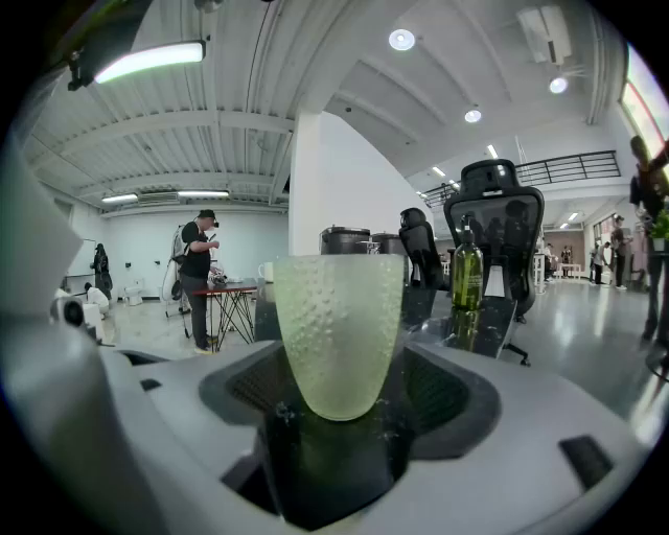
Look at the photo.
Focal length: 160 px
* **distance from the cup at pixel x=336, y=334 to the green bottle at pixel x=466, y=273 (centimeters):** 30.7
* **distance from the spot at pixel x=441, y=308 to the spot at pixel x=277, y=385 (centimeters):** 33.3
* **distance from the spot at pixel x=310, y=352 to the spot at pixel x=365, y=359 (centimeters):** 2.8
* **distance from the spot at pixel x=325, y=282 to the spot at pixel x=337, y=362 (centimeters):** 4.2
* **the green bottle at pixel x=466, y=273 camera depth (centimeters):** 25.1
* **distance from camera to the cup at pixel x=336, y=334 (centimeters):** 6.9
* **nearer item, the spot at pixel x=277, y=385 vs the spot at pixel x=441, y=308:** spot at pixel x=277, y=385
